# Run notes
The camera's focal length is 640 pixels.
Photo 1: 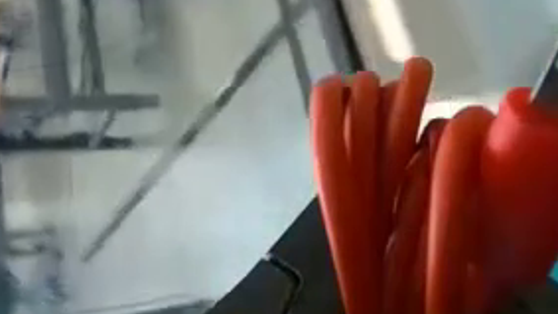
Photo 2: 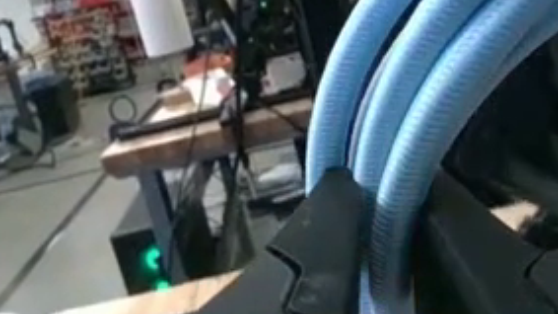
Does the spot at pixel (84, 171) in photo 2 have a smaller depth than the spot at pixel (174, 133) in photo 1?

no

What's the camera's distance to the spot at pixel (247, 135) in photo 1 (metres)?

2.92 meters

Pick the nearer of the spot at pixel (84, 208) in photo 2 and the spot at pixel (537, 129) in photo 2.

the spot at pixel (537, 129) in photo 2

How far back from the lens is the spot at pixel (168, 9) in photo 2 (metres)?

2.34 meters

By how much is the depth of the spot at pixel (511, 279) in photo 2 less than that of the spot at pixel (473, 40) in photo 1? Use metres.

0.29 meters

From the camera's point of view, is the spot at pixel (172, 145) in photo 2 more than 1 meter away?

yes

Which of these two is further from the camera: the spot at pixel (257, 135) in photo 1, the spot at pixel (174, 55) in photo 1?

the spot at pixel (174, 55) in photo 1

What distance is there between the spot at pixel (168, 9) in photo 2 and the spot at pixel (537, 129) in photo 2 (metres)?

2.27 meters

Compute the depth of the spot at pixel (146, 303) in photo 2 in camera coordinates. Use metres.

0.83 meters

